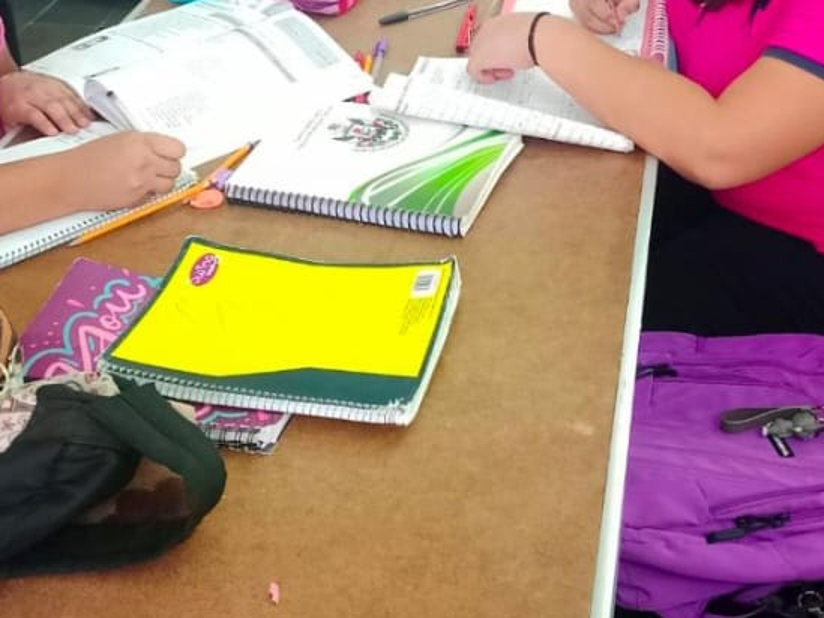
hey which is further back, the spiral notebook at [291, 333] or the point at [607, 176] the point at [607, 176]
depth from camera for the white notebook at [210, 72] 1.85 m
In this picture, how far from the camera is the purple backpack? 1.52 m
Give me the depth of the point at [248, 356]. 1.41 m
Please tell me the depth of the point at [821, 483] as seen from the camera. 1.50 m
